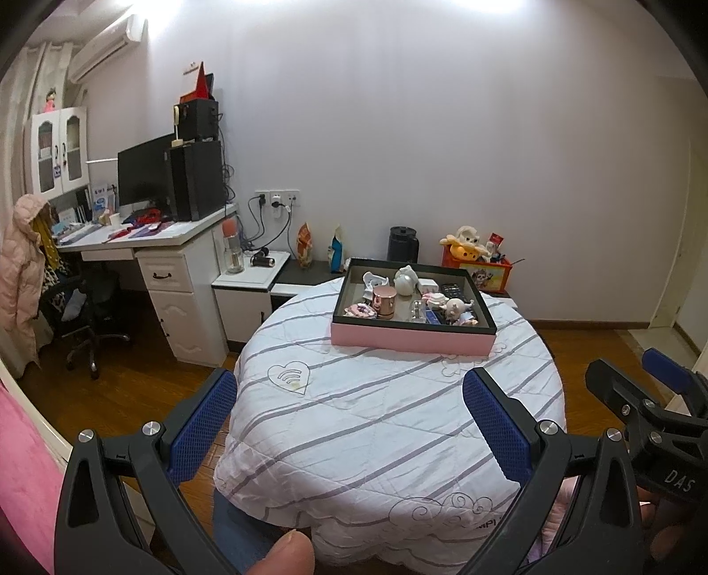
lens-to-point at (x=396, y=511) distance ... 22.4cm
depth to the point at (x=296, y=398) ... 35.6cm
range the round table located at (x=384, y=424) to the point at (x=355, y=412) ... 4.2cm
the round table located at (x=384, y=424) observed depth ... 32.3cm
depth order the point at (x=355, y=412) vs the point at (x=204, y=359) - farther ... the point at (x=204, y=359)
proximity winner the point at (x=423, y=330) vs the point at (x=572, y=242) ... the point at (x=423, y=330)
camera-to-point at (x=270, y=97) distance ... 109.8cm
